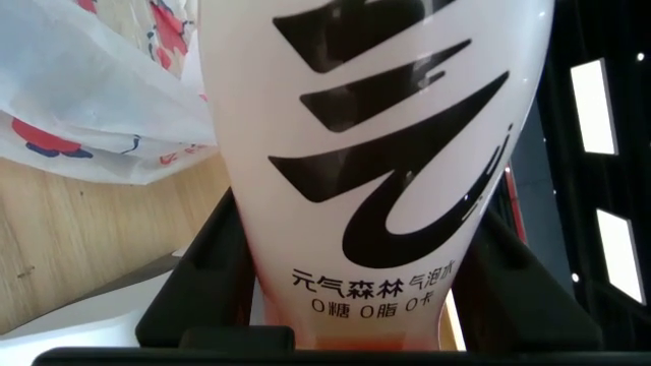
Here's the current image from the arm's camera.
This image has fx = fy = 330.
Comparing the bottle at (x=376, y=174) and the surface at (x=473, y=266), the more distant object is the surface at (x=473, y=266).
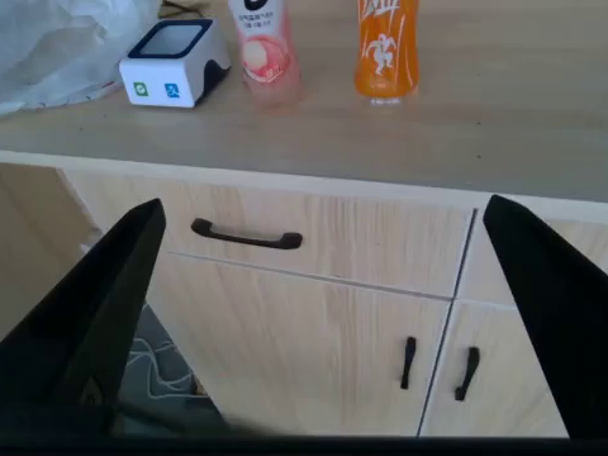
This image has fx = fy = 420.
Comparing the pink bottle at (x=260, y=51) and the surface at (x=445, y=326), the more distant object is the surface at (x=445, y=326).
